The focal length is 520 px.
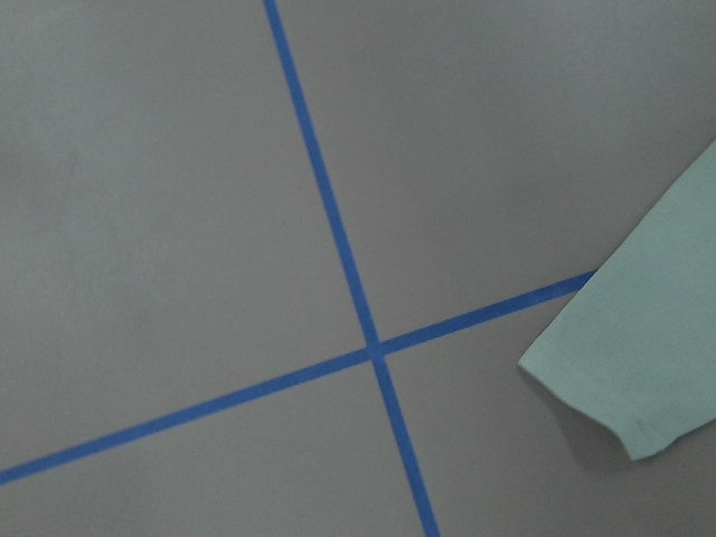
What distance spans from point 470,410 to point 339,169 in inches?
7.77

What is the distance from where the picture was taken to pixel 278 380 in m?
0.373

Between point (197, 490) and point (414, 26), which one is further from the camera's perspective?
point (414, 26)

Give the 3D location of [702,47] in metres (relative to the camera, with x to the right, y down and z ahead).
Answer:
(0.247, -0.161, 0.372)

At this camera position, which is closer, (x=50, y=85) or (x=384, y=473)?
(x=384, y=473)

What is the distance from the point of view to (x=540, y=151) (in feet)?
1.232

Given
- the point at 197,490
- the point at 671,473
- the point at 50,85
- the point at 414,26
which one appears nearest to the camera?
the point at 671,473

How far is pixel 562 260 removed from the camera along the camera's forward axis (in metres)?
0.364

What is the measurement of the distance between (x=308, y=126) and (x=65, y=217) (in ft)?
0.675

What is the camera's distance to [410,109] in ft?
1.283

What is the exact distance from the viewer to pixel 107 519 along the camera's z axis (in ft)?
1.237

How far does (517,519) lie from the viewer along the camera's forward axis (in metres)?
0.345

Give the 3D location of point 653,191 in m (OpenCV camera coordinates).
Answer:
(0.206, -0.056, 0.363)

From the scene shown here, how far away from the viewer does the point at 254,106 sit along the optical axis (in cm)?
40.6

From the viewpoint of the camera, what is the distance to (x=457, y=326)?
0.364m

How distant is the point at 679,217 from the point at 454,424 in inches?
8.25

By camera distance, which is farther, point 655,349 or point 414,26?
point 414,26

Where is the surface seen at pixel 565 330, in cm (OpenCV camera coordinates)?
(14.1, 4.0, 35.4)

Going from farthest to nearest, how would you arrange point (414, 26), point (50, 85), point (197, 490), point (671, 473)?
point (50, 85)
point (414, 26)
point (197, 490)
point (671, 473)

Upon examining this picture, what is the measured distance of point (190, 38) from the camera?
0.419 metres

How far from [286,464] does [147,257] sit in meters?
0.187

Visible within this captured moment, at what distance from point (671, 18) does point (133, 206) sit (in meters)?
0.426

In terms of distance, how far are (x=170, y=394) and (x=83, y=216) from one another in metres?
0.158
